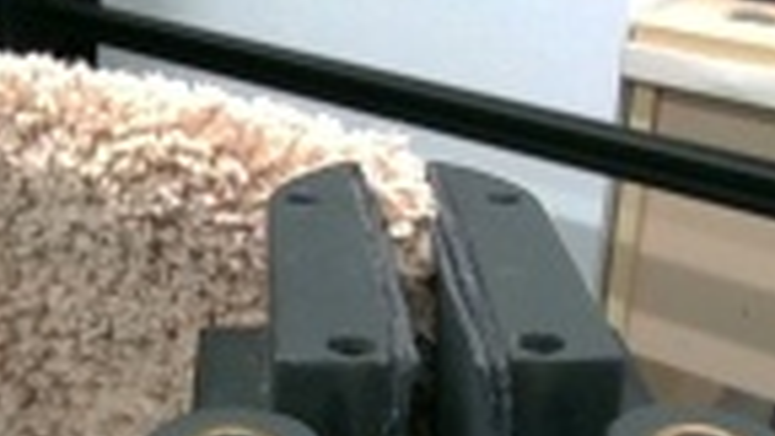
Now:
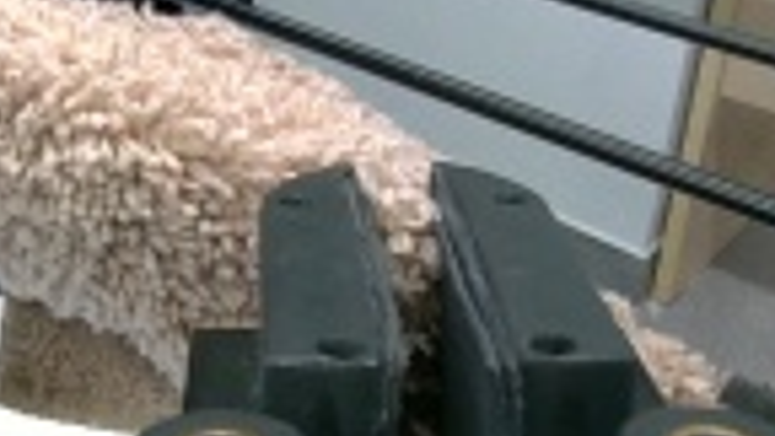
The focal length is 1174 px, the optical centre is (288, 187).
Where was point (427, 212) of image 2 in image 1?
on the gripper
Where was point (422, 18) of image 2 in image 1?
hidden
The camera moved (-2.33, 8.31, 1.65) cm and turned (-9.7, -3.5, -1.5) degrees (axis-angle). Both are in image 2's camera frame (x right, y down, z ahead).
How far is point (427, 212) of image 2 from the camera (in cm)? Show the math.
In image 1: it moves with the camera, so can't triangulate
Estimated depth ≈ 11.6 cm
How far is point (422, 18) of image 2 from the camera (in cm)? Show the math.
In image 1: hidden, so can't triangulate
Estimated depth ≈ 164.7 cm
